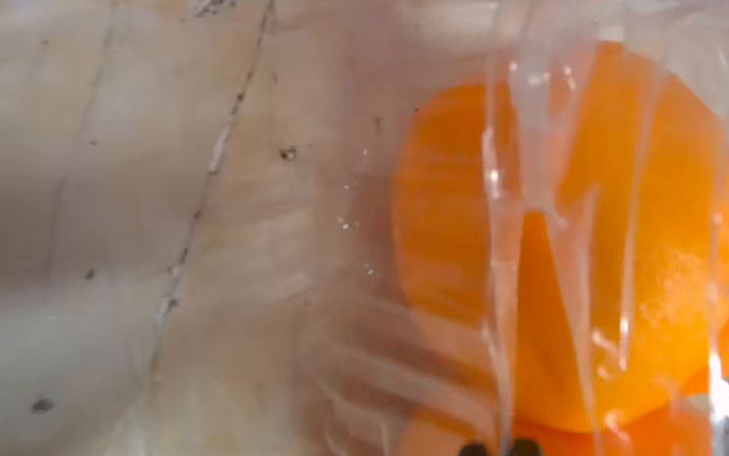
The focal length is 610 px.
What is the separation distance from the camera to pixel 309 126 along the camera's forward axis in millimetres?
140

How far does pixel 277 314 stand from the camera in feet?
0.460

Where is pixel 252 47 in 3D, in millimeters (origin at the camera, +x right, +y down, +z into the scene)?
(-22, -35, 129)

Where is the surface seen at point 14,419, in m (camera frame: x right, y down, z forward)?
(-0.050, 0.025, 0.110)

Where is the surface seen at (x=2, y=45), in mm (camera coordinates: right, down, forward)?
(-52, -26, 102)

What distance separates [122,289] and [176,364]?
1.7 centimetres

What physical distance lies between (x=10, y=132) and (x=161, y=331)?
0.131 feet

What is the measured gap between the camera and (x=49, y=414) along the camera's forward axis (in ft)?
0.371

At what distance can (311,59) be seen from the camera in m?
0.139

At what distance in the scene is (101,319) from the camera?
11.6cm

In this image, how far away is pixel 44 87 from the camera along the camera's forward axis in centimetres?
10.6

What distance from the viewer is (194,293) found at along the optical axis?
127 mm

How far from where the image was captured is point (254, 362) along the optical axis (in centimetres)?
13.7

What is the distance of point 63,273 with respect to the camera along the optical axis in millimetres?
112
